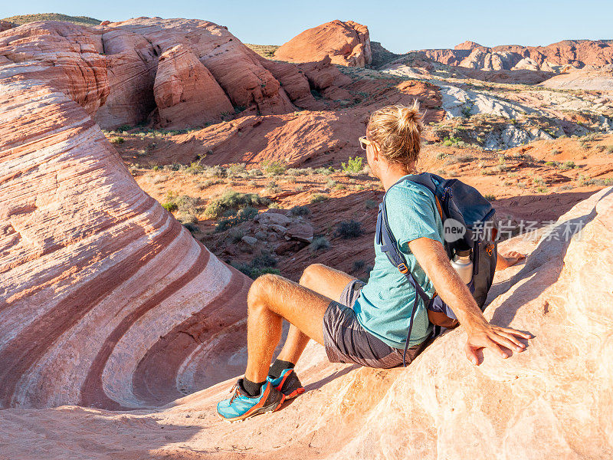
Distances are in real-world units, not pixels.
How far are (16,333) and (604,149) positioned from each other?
16.3 meters

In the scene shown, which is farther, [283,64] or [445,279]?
[283,64]

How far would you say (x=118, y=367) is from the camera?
170 inches

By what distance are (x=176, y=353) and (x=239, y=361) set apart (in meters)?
0.74

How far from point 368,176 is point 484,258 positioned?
13552 mm

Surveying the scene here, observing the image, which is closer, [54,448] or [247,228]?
[54,448]

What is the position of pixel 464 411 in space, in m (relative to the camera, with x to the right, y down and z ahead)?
(0.62, 0.71, 1.72)

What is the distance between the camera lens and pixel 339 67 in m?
38.8

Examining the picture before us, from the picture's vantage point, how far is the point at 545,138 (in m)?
22.7

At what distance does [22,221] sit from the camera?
4402mm

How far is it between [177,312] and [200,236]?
5944 millimetres

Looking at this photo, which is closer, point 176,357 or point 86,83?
point 176,357

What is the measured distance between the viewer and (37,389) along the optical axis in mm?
3729

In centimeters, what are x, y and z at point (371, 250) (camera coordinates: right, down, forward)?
(131, 41, 888)

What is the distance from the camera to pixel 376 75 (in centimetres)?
3588

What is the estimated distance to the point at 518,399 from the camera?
1.67m

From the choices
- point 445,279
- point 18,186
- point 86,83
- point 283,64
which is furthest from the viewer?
point 283,64

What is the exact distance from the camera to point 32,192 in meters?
4.58

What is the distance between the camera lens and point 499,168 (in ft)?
42.5

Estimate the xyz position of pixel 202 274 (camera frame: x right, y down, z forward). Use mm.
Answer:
(-1322, 561, 5605)

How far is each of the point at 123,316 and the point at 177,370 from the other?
817 mm

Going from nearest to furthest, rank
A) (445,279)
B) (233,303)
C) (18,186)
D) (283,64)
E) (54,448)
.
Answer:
(445,279) < (54,448) < (18,186) < (233,303) < (283,64)

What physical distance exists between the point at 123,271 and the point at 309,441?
130 inches
